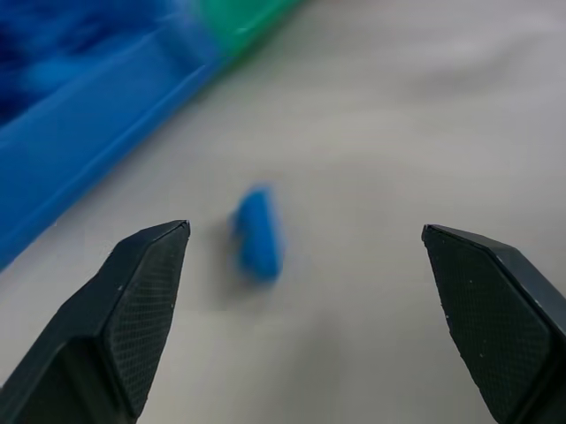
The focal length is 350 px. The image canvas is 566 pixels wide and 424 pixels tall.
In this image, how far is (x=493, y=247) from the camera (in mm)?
74

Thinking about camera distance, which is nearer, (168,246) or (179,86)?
(168,246)

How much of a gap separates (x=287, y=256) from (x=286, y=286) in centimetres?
1.2

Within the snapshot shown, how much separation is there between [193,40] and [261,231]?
8.9cm

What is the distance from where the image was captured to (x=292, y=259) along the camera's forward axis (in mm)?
132

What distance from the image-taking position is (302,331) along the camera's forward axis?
0.372 ft

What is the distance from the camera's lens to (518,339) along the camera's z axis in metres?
0.062

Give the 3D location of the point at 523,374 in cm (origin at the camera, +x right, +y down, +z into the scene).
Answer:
(4.3, 2.9, 6.1)

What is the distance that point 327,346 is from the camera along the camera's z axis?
108 millimetres

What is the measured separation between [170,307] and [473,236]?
7.6cm

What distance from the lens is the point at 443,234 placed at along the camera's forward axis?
0.091 metres

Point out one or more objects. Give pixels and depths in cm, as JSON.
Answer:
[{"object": "block", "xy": [257, 232], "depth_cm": 13.2}]

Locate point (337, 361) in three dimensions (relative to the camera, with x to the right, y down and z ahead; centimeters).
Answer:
(1.6, 4.5, 10.4)

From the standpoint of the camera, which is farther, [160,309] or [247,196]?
[247,196]

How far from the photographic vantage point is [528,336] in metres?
0.060

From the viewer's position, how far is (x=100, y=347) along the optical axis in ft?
0.182

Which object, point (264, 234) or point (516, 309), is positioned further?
point (264, 234)

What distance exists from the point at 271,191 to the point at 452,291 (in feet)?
0.275
